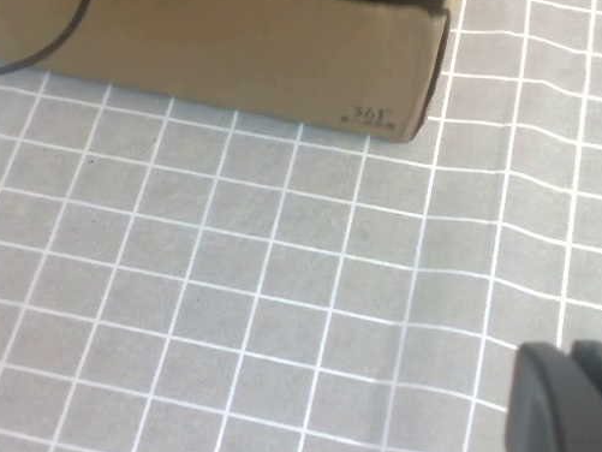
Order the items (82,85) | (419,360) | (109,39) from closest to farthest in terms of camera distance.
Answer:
(419,360) < (109,39) < (82,85)

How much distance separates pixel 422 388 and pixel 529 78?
0.245 m

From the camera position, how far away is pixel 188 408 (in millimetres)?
435

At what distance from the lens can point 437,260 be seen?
0.473 m

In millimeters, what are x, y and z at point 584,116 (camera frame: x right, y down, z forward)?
(199, -77, 522)

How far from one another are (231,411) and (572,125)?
1.007 feet

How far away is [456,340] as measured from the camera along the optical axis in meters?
0.448

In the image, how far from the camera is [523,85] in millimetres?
531

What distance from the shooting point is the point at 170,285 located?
47.0cm

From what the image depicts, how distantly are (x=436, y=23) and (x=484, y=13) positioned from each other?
0.181 m

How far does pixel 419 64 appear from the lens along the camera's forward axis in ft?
1.402

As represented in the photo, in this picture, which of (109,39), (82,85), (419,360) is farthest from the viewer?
(82,85)

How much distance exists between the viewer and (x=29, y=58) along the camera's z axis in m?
0.529

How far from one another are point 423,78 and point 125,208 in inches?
8.46

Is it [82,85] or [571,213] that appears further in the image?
[82,85]

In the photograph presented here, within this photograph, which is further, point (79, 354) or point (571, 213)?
point (571, 213)

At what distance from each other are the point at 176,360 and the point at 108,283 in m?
0.071

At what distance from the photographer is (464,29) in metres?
0.556

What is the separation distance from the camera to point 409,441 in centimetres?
42.2

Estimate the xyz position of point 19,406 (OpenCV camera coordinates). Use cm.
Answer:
(-17.2, 11.1, 43.7)

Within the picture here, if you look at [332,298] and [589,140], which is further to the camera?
[589,140]

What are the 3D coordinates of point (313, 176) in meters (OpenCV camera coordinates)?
(0.008, -0.035, 0.504)

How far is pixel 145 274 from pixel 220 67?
0.144m
